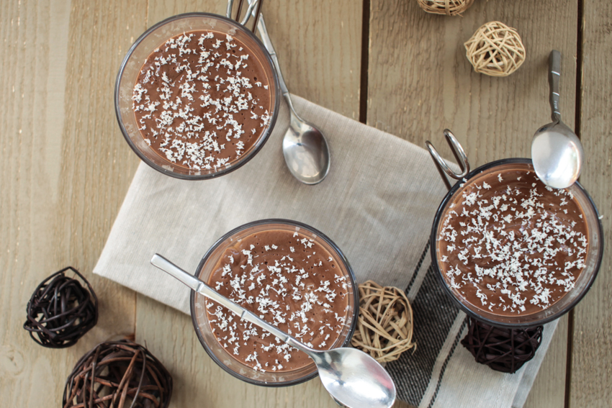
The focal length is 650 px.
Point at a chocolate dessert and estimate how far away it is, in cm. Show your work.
Location: (512, 242)
Edges: (437, 244), (587, 241)
Size in pixels = √((587 − 437)² + (244 − 241)²) = 150 px
Physical size ≈ 7.8 cm
Distance from the camera = focal length × physical size ÷ size in pixels = 650 × 7.8 ÷ 150 = 33.8 cm
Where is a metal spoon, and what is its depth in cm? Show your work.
Location: (299, 133)
Edges: (259, 15), (315, 183)
Size in pixels = √((315 − 259)² + (183 − 15)²) = 177 px
Physical size ≈ 10.0 cm
Distance from the camera = focal length × physical size ÷ size in pixels = 650 × 10.0 ÷ 177 = 36.7 cm
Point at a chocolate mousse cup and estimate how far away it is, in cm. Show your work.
Location: (476, 302)
Edges: (431, 233), (597, 272)
Size in pixels = √((597 − 431)² + (272 − 233)²) = 171 px
Physical size ≈ 8.9 cm
Distance from the camera = focal length × physical size ÷ size in pixels = 650 × 8.9 ÷ 171 = 33.8 cm
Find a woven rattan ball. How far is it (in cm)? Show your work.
Location: (383, 322)
Edges: (379, 285), (387, 360)
Size in pixels = √((387 − 379)² + (360 − 285)²) = 75 px
Physical size ≈ 4.1 cm
Distance from the camera = focal length × physical size ÷ size in pixels = 650 × 4.1 ÷ 75 = 35.5 cm
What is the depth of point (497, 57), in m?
0.36
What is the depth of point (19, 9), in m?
0.40
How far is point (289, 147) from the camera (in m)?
0.37
